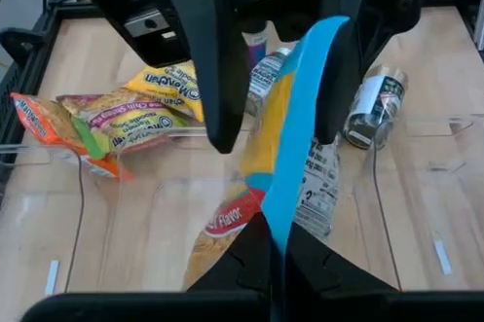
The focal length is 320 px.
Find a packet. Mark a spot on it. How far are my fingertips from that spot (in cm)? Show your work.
Where the fingertips would meet: pixel (265, 222), depth ≈ 11.0 cm
Packet: pixel (44, 116), depth ≈ 36.1 cm
Ahead = object depth - fingertip depth = 36.1 - 11.0 = 25.1 cm
Right of the fingertips ≈ -23.2 cm
Down from the fingertips ≈ -7.9 cm
Total distance = √(ahead² + right² + down²) = √(25.1² + (-23.2)² + (-7.9)²) = 35.1 cm
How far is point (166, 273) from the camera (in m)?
0.371
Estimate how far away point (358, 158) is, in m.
0.432
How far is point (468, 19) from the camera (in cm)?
54.3
